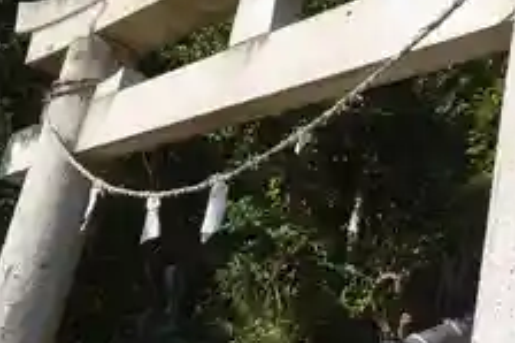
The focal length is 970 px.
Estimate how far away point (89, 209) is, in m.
4.645
